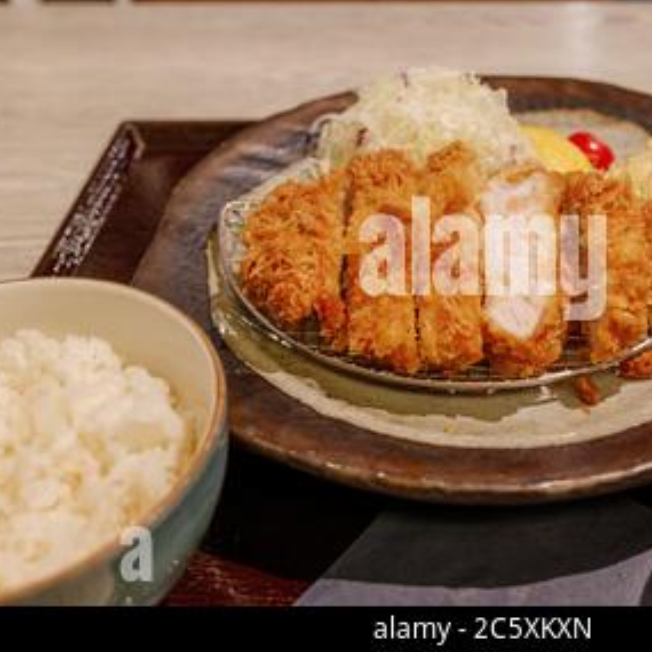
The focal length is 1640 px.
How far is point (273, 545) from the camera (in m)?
0.541
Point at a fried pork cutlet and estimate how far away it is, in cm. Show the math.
Position in the image: (442, 303)
Opposite edges: (449, 371), (454, 145)
Apparent size = √((454 − 449)² + (371 − 145)²) = 226 px
Real size ≈ 7.9 cm
Distance = focal length × real size / apparent size = 1640 × 7.9 / 226 = 57.3 cm
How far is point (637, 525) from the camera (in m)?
0.540
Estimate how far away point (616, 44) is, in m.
0.856
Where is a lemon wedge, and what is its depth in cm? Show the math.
Position in the image: (557, 149)
Opposite edges: (522, 126), (589, 170)
Apparent size = √((589 − 522)² + (170 − 126)²) = 80 px
Real size ≈ 3.4 cm
Distance = focal length × real size / apparent size = 1640 × 3.4 / 80 = 69.7 cm
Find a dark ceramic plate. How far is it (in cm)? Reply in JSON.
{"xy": [534, 463], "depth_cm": 54.2}
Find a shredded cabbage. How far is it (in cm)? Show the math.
Position in the image: (426, 120)
Opposite edges: (328, 120), (518, 124)
Apparent size = √((518 − 328)² + (124 − 120)²) = 190 px
Real size ≈ 8.1 cm
Distance = focal length × real size / apparent size = 1640 × 8.1 / 190 = 69.9 cm
